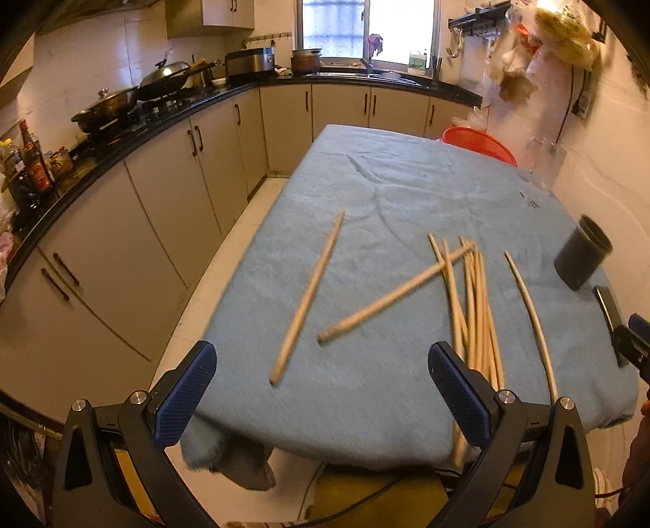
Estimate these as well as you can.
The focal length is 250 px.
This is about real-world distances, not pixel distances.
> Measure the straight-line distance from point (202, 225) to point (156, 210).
348 millimeters.
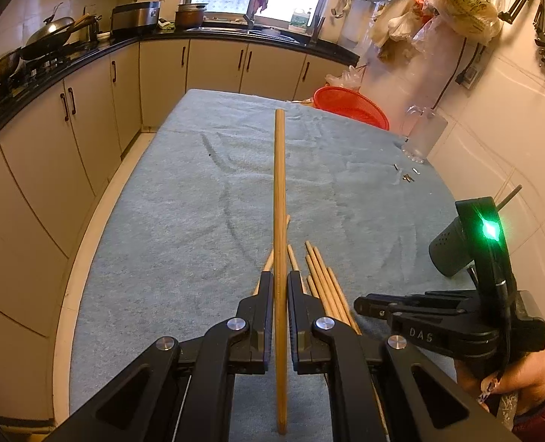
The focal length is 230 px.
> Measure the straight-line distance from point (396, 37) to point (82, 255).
1773 millimeters.
